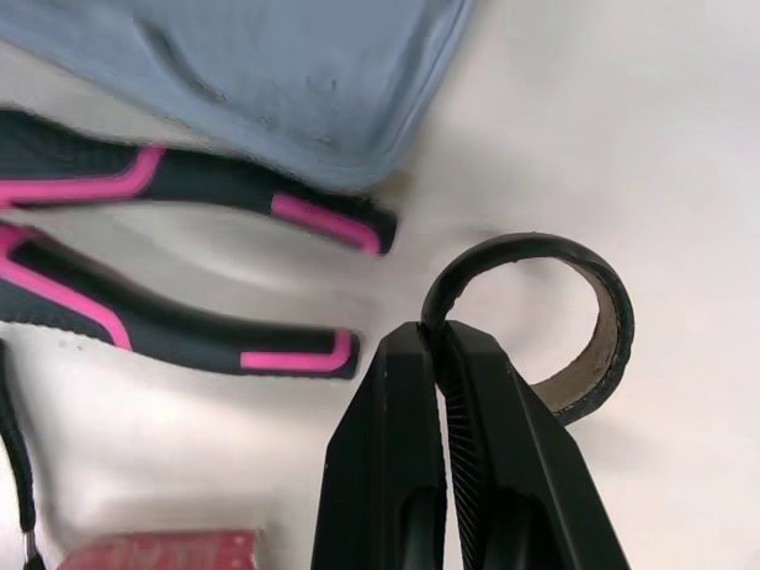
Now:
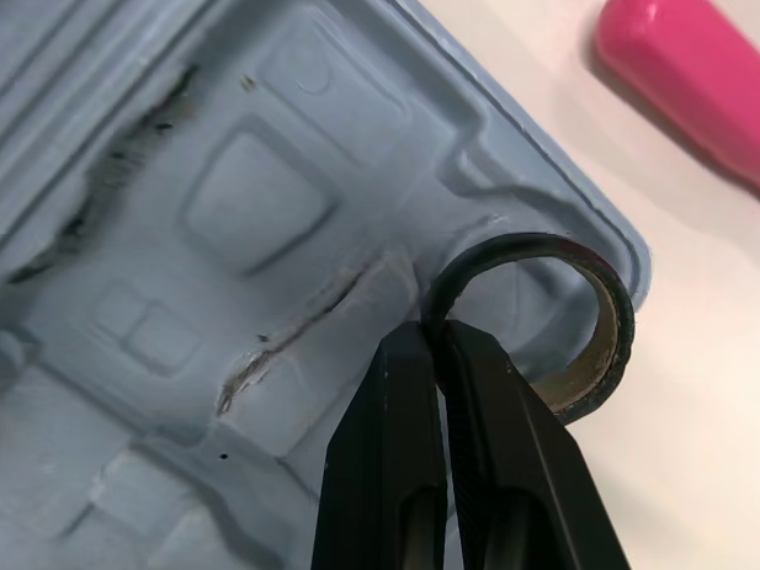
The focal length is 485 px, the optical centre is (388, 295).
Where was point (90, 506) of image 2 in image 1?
out of view
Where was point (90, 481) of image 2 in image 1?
out of view
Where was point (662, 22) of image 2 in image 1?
out of view
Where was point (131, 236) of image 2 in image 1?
out of view
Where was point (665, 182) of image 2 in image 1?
out of view
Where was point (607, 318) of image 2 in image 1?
on the gripper
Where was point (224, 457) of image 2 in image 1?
out of view
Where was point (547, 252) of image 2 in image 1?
on the gripper
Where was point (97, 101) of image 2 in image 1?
out of view
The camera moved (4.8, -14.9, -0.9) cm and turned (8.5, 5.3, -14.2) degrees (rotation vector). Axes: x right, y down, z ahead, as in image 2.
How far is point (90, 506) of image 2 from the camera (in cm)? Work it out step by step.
Match in image 1: out of view, so can't triangulate
Depth by eye: about 12.0 cm
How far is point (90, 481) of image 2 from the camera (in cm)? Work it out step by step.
Match in image 1: out of view, so can't triangulate
Depth by eye: about 11.9 cm
